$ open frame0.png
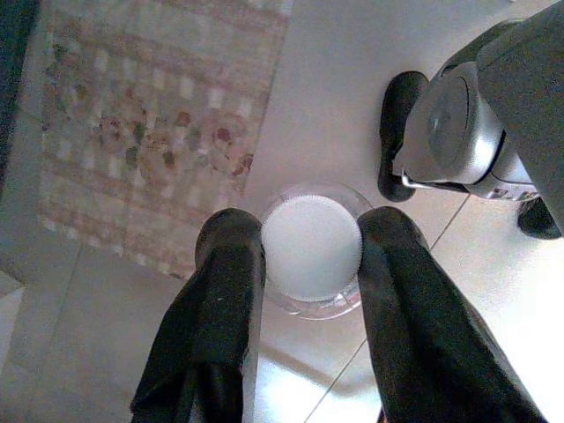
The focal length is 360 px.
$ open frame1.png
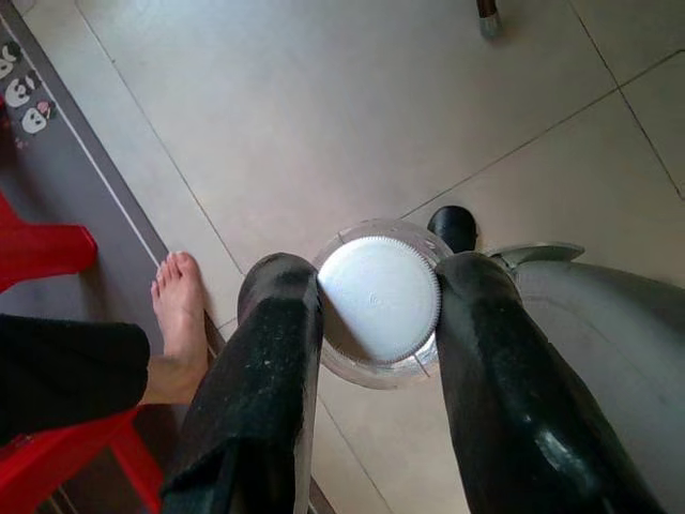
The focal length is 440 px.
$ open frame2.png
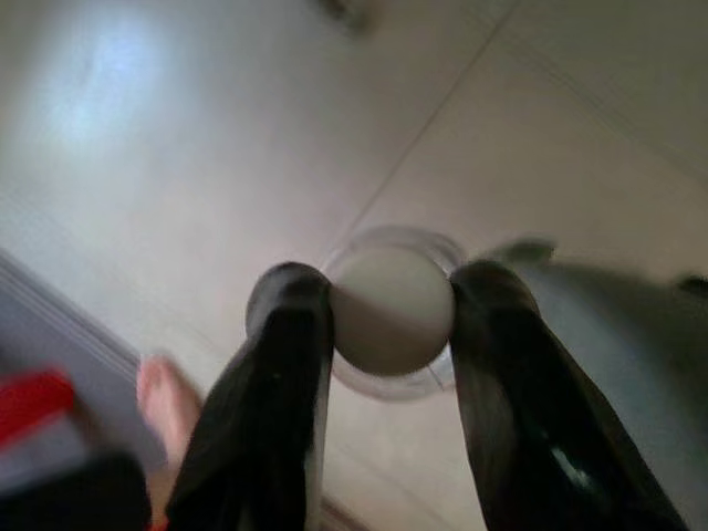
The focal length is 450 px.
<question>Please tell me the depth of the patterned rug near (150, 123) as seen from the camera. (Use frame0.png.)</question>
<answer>0.634 m</answer>
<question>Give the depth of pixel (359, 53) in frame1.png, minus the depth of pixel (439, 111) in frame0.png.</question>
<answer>0.383 m</answer>
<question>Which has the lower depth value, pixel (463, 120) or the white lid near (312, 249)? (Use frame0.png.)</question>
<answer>the white lid near (312, 249)</answer>
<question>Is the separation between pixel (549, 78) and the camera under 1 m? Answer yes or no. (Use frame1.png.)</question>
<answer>yes</answer>
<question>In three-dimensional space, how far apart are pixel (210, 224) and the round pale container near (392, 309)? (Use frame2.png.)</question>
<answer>0.625 m</answer>
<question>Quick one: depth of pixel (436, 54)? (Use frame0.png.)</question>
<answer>0.523 m</answer>
